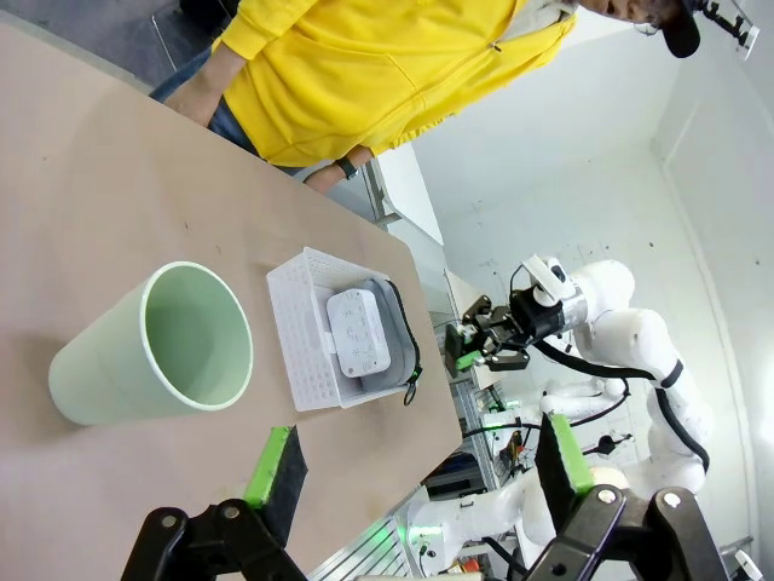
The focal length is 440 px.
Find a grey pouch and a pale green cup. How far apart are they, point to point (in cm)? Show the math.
Grey pouch: pixel (404, 369), depth ≈ 70.1 cm
Pale green cup: pixel (167, 351), depth ≈ 29.2 cm
Offset across the image ≈ 20.4 cm
Depth offset = 70.1 − 29.2 = 40.9 cm
Total distance = √(offset across the image² + depth offset²) = √(20.4² + 40.9²) = 45.7 cm
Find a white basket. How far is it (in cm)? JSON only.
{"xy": [302, 285], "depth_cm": 55.0}
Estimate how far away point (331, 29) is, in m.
0.59
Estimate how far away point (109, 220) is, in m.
0.36
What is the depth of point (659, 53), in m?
2.07
